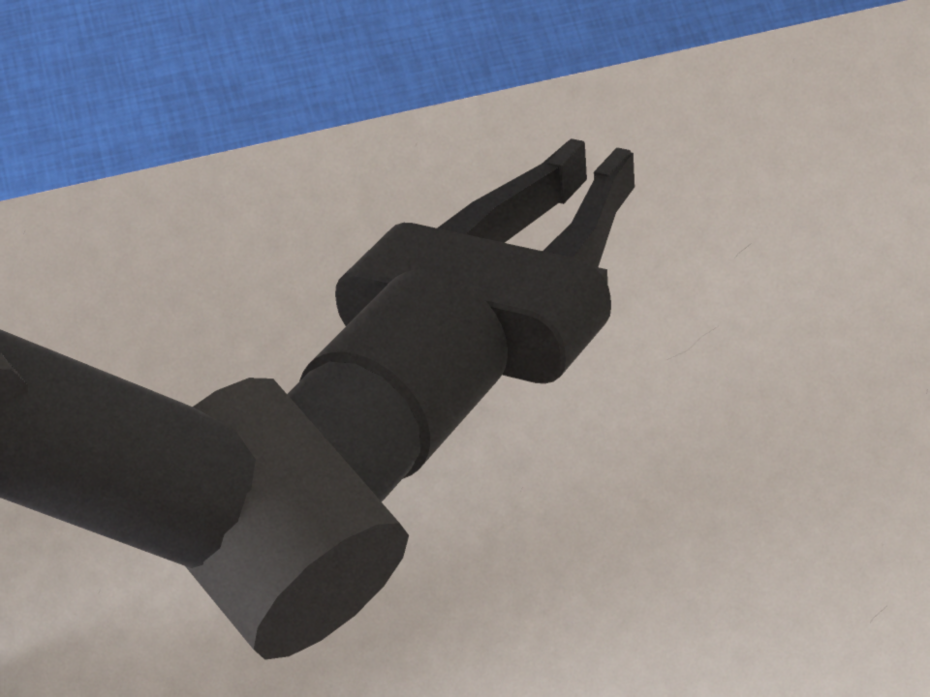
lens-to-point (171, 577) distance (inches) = 49.3
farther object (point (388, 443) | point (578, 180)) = point (578, 180)
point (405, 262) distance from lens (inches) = 43.0
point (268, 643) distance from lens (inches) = 37.7
